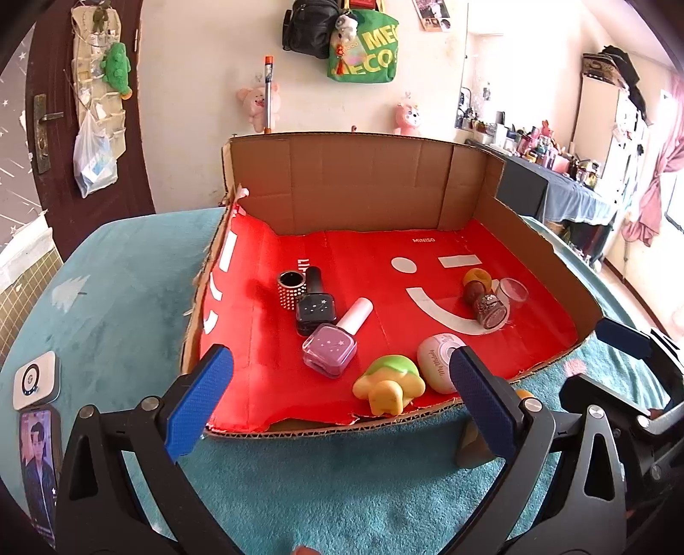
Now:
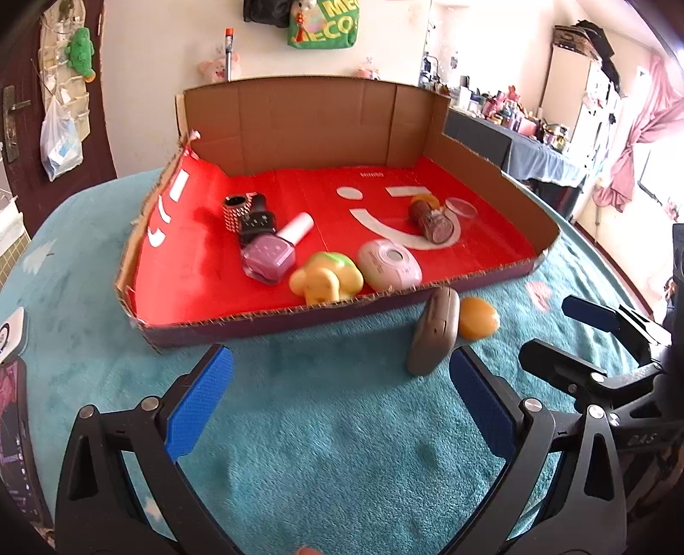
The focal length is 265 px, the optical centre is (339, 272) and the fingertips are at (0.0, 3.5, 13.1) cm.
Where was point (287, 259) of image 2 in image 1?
[350, 355]
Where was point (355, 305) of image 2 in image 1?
[418, 417]
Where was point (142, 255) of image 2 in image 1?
[200, 348]
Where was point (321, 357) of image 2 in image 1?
[380, 454]
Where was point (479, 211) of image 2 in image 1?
[529, 290]
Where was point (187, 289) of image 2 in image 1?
[246, 382]
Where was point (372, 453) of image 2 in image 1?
[418, 533]
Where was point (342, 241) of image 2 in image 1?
[401, 331]
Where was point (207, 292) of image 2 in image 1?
[267, 385]
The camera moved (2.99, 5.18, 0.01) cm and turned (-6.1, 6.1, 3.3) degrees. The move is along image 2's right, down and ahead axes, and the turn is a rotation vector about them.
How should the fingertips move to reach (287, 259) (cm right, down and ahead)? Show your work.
In image 1: (350, 355)
Lens distortion: small
With the camera's turn undone = (350, 355) rotated by (6.1, -6.1, -3.3) degrees = (326, 325)
Shift in y = 325 - 259 = 66 px
Pixels from centre = 325 - 272 = 53 px
Depth = (focal length * move down - pixels from centre * move ahead) / shift = (265 * 5.18 - 53 * 0.01) / 66 = (1372.7 - 0.53) / 66 = 1372.17 / 66 = 20.8 cm
Right of the camera = (x - centre x) * depth / focal length = (287 - 339) * 20.8 / 265 = -4.1 cm
Down from the camera = (y - centre y) * depth / focal length = (259 - 272) * 20.8 / 265 = -1.0 cm
Offset = (right, down, depth) - fingertips = (-4.1, -1.0, 20.8) - (0.0, 3.5, 13.1) = (-4.1, -4.5, 7.7) cm
Between the fingers? no
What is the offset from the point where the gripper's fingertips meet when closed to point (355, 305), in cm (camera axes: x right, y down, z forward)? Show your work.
In image 1: (418, 417)
Lens distortion: too large to triangulate
Depth ≈ 15.3 cm
Right of the camera = (x - centre x) * depth / focal length = (355 - 339) * 15.3 / 265 = 0.9 cm
Down from the camera = (y - centre y) * depth / focal length = (305 - 272) * 15.3 / 265 = 1.9 cm
Offset = (right, down, depth) - fingertips = (0.9, 1.9, 15.3) - (0.0, 3.5, 13.1) = (0.9, -1.6, 2.2) cm
Between the fingers? no
